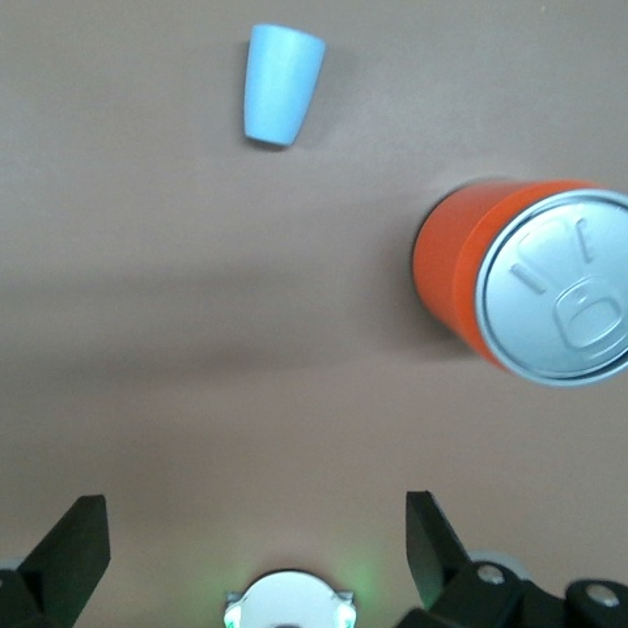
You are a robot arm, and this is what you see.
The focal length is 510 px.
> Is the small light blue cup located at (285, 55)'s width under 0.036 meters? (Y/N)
N
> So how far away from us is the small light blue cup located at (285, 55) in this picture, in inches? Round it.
20 inches
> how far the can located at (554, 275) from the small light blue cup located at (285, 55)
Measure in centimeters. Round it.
33 centimeters
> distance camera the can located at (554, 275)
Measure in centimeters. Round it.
42 centimeters
